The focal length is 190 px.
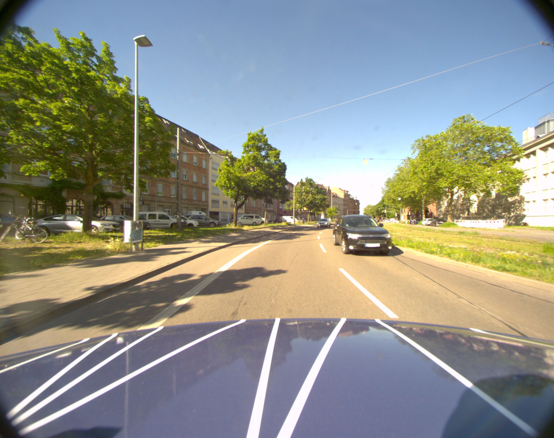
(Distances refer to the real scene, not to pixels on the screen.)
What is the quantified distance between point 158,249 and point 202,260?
3224 mm

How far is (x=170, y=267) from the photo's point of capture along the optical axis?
6348 mm

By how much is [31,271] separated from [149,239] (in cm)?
733

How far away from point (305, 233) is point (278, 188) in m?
6.42

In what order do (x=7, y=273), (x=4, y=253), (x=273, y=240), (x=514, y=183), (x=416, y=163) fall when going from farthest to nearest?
(x=416, y=163)
(x=514, y=183)
(x=273, y=240)
(x=4, y=253)
(x=7, y=273)

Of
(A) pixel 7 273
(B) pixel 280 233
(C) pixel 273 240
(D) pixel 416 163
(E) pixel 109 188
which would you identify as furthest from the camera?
(D) pixel 416 163

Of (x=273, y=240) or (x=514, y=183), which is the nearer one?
(x=273, y=240)

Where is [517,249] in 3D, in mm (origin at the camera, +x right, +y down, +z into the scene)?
(10300, 1233, 8385)

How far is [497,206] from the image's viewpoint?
36.4 m

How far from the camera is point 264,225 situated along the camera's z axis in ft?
97.7

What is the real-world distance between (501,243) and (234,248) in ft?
46.6

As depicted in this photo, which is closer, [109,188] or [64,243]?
[64,243]

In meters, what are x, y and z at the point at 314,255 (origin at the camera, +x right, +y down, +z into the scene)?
(1.64, 1.51, 8.71)

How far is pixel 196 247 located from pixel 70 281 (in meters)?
5.45

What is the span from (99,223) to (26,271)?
397 inches

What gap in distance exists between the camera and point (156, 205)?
3052 centimetres

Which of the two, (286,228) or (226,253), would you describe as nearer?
(226,253)

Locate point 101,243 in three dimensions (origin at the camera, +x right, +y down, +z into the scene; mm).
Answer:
(-9334, 1201, 10277)

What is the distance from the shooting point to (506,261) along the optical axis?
5721 millimetres

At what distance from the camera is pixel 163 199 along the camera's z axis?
3149cm

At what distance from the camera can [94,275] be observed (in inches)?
209

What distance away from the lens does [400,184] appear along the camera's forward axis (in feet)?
153

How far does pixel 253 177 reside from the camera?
2118 cm
